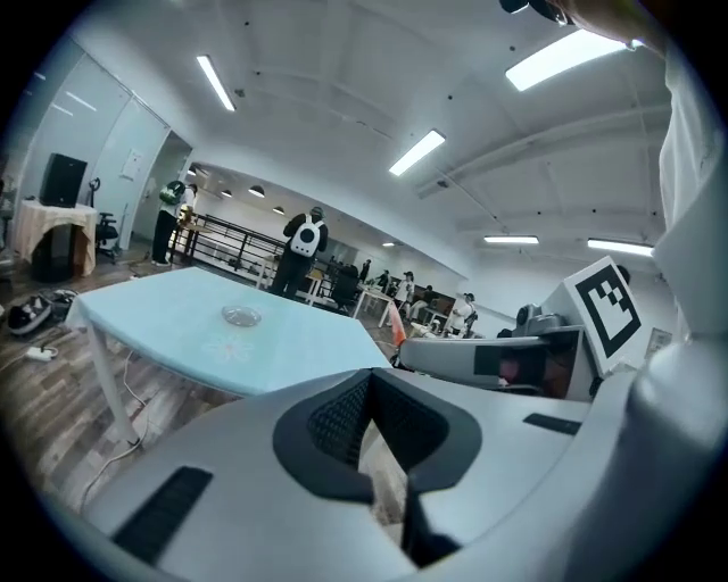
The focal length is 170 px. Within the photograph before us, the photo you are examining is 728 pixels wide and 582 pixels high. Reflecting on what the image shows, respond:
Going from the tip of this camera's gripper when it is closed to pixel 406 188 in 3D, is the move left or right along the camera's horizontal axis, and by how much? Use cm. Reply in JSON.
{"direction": "right", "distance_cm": 96.9}

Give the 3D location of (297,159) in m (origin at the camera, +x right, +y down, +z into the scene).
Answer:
(-1.384, -2.625, 2.870)

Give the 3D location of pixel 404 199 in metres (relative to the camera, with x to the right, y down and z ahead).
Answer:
(0.924, -2.131, 3.776)

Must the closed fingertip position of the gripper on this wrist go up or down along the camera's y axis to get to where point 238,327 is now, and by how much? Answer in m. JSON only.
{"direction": "down", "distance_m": 0.093}

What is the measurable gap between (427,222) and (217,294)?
14.711 feet

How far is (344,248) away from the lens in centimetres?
517.3

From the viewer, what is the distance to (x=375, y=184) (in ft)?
11.45

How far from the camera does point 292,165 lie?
288.7cm

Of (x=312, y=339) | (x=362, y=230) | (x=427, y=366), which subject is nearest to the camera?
(x=427, y=366)

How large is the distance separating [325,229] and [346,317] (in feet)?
5.21

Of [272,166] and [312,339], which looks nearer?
[312,339]

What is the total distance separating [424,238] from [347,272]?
2234 mm

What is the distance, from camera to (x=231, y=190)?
13.337 ft

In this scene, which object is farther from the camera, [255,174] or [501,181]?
[255,174]

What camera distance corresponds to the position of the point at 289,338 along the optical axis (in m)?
0.65

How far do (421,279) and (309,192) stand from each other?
13.423 ft

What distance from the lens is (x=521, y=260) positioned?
11.292 ft

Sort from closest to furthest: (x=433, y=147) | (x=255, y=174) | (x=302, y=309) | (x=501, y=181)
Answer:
(x=302, y=309) < (x=433, y=147) < (x=501, y=181) < (x=255, y=174)

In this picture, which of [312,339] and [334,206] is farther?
[334,206]

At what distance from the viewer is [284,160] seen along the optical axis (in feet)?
9.21

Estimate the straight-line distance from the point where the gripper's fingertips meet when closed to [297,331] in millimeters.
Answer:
711

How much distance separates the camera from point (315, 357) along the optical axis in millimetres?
602

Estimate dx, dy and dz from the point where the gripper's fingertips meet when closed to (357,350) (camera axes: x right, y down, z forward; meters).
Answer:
(-0.045, 0.243, 0.676)

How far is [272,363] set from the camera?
46.8 centimetres

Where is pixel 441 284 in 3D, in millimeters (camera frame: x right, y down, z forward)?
(2486, -123, 5319)

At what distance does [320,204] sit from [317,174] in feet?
2.05

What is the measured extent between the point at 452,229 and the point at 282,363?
510.5cm
